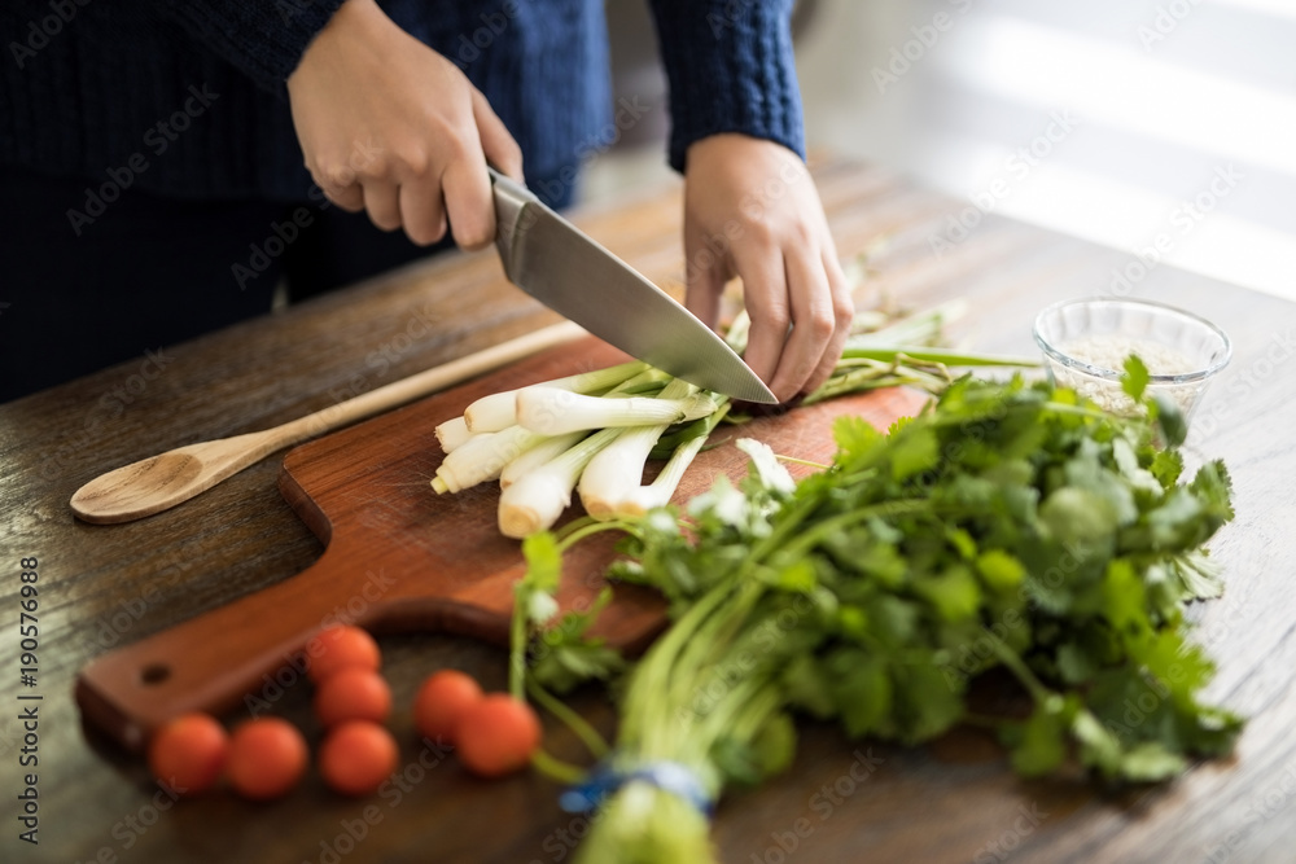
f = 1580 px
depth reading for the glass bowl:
80 centimetres.
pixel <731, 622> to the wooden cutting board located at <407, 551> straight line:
15 centimetres.
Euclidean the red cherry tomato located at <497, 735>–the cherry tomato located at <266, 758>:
8 centimetres.
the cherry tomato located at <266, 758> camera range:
57 centimetres.
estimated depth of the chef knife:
73 centimetres.
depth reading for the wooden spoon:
75 centimetres.
